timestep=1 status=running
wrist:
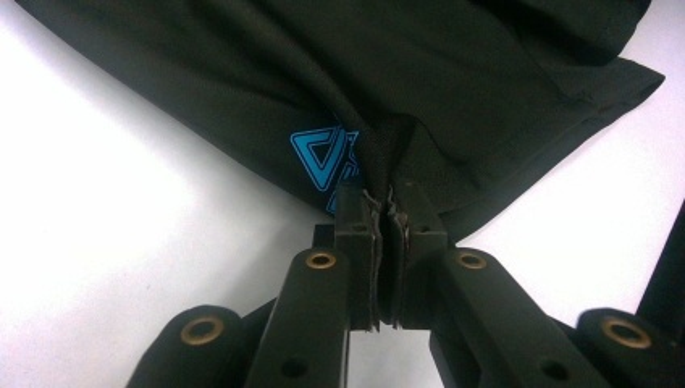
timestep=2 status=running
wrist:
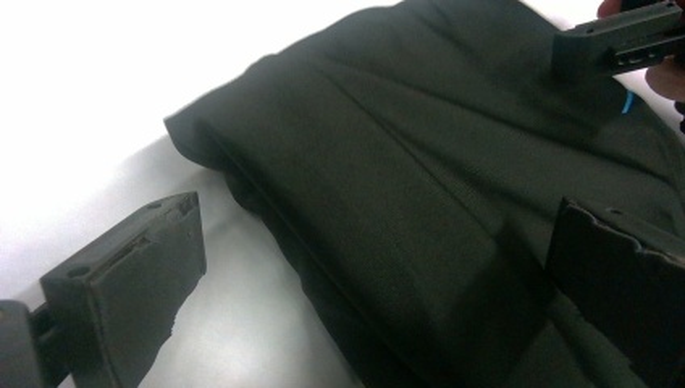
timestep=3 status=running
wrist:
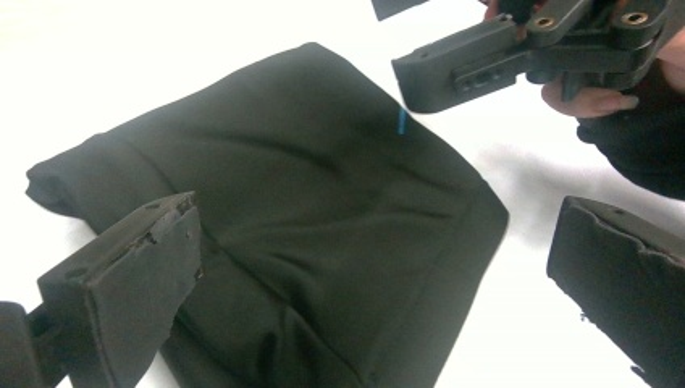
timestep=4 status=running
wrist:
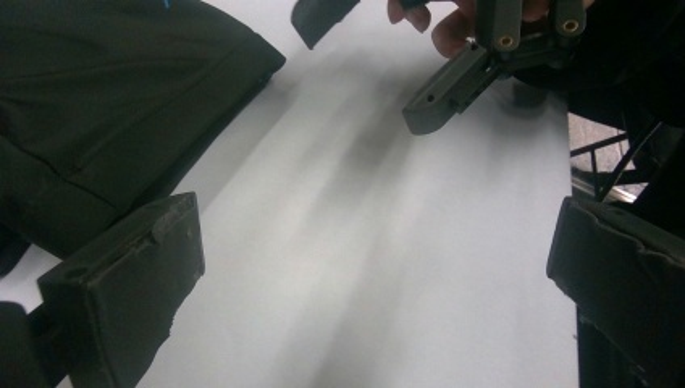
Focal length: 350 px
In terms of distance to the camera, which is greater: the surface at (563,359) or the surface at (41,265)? the surface at (563,359)
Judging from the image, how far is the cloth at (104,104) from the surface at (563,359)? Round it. 25 centimeters
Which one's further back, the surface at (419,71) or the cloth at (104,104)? the surface at (419,71)
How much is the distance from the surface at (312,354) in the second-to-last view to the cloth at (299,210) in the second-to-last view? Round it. 7 centimeters
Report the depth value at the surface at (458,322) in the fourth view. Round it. 17 centimeters
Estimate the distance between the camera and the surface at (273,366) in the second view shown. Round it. 9 centimeters
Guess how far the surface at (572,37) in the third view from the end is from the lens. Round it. 14 centimeters
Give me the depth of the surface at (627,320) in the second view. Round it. 7 centimeters
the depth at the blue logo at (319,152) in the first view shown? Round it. 12 centimeters
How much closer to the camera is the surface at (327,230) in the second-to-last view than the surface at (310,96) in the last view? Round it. 5 centimeters
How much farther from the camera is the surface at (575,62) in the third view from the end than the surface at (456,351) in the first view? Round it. 8 centimeters
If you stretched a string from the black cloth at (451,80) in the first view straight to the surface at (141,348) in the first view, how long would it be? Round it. 16 centimeters
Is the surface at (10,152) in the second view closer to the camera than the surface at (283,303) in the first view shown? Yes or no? no
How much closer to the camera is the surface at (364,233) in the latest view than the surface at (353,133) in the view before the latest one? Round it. 5 centimeters
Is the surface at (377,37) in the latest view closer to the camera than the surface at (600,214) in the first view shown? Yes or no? no
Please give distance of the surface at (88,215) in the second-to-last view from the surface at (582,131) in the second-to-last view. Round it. 26 centimeters
